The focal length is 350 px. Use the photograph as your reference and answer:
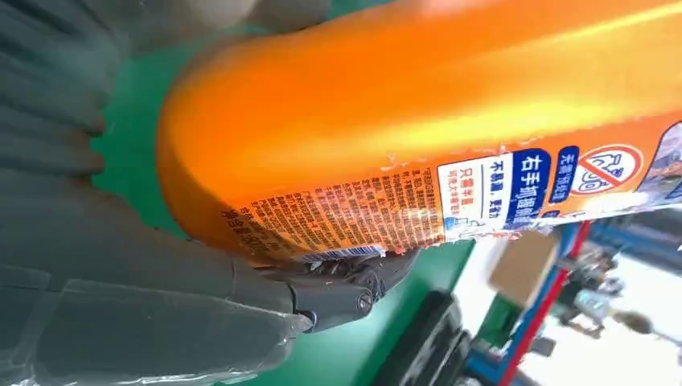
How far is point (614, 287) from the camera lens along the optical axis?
3491 mm

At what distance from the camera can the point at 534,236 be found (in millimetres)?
1094
